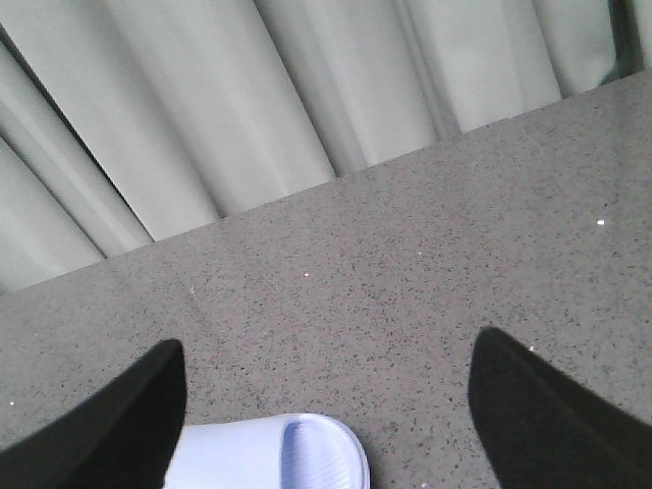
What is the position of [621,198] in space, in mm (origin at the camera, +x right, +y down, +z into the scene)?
(255, -31, 439)

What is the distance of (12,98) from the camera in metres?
0.562

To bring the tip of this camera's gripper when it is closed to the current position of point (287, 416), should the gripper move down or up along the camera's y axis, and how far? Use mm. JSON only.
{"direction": "down", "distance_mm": 92}

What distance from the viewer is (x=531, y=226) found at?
1.476ft

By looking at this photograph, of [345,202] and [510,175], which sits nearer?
[510,175]

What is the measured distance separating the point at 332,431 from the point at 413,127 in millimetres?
409

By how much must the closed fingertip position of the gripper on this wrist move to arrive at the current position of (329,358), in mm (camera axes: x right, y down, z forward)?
(-1, 69, 291)

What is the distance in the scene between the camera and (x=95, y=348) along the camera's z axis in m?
0.532

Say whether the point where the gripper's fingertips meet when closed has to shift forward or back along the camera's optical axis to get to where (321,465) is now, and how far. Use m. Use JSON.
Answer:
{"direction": "forward", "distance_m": 0.201}

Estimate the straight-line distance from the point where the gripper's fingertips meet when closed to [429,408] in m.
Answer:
0.250

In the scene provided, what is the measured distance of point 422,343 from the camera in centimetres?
38.7

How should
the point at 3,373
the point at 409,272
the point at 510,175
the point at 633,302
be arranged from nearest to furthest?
the point at 633,302, the point at 409,272, the point at 510,175, the point at 3,373

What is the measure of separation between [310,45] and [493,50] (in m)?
0.209

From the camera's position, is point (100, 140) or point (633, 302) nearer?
point (633, 302)

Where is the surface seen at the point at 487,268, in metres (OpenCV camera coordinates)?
(0.135, 0.029, 0.427)

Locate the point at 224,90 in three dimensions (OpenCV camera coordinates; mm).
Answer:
(-123, -169, 586)

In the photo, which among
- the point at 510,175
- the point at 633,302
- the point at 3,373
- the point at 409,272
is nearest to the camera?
the point at 633,302

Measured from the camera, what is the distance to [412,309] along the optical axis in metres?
0.419

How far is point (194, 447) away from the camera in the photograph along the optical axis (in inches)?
12.49

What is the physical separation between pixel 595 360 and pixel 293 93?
1.388 ft

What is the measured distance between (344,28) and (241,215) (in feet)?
0.866

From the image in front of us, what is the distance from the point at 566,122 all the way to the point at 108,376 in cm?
55.3

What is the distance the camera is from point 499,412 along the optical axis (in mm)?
100

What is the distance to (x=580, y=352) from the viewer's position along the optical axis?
13.23 inches

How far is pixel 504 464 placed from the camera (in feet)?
0.325

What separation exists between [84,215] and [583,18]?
0.660m

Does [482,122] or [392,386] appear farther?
[482,122]
